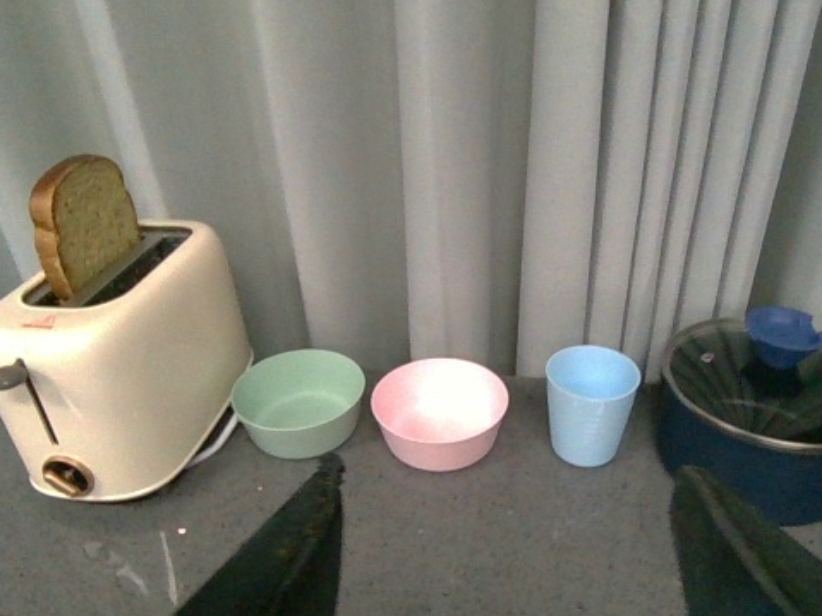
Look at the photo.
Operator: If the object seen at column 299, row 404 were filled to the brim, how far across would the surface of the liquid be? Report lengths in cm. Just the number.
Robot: 11.1
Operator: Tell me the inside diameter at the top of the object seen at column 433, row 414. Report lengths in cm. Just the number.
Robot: 10.8
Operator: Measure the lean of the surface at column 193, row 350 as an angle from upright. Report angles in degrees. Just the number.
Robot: 4
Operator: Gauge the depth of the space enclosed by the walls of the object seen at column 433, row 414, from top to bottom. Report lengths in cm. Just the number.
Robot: 3.8
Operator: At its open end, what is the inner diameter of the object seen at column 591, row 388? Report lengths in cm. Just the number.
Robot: 7.0
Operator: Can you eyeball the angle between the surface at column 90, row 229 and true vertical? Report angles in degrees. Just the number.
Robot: 0
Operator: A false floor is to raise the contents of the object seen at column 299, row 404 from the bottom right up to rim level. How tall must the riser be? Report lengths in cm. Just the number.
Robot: 3.9
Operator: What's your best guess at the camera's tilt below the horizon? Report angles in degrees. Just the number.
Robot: 30
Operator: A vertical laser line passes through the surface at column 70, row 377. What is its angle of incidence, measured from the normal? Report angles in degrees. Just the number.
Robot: 85
